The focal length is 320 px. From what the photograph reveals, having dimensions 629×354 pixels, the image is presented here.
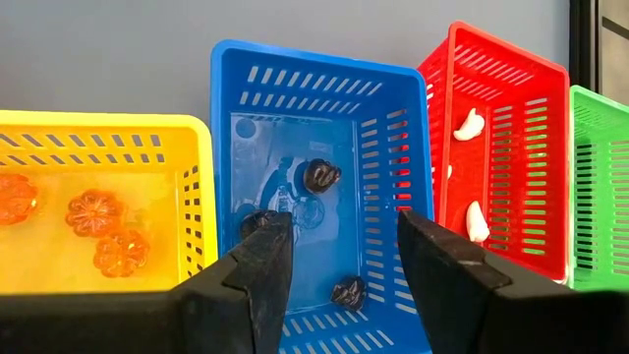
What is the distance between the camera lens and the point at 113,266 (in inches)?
5.86

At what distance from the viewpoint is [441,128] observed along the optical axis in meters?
0.181

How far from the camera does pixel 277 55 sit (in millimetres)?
146

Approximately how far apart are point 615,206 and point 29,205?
411mm

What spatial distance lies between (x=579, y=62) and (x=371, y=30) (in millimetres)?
241

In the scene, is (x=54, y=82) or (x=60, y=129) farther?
(x=54, y=82)

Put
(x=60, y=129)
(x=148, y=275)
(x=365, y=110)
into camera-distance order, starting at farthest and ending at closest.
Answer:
1. (x=365, y=110)
2. (x=148, y=275)
3. (x=60, y=129)

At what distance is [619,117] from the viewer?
26.1cm

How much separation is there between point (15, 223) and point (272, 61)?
13.9 centimetres

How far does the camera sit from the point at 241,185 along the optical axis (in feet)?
0.610

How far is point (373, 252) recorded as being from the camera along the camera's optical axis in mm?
201

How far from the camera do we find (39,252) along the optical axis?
146 mm

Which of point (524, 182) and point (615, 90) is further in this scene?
point (615, 90)

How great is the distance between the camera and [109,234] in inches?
6.04

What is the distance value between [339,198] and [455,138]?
0.111 m

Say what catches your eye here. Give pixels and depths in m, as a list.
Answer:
- red basket (511, 88): 0.245 m
- yellow basket (59, 133): 0.117 m
- blue basket (314, 177): 0.194 m

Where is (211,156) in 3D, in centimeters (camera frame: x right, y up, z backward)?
(-4.0, 0.8, -12.6)

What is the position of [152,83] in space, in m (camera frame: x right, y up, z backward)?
(-0.087, 0.052, -0.173)
